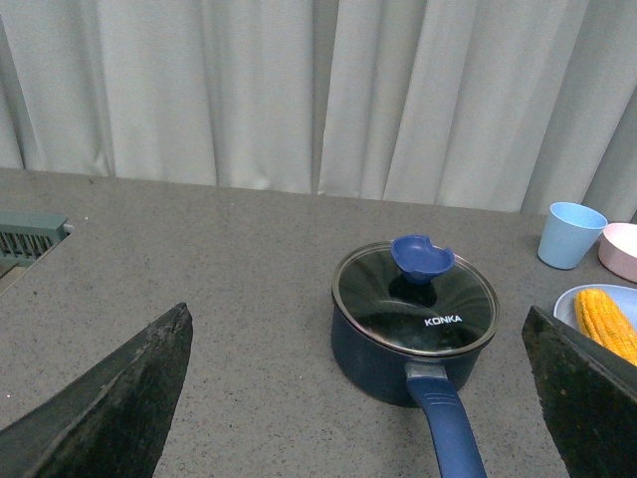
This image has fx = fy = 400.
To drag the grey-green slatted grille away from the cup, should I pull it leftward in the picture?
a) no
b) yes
b) yes
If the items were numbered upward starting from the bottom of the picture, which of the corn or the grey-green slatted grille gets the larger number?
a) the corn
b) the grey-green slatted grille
b) the grey-green slatted grille
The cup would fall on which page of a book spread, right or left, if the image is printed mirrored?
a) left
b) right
a) left
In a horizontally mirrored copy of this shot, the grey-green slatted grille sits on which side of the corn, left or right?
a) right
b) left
a) right
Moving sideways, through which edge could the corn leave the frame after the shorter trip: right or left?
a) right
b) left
a) right
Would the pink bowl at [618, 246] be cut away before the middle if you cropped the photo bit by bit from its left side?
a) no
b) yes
a) no
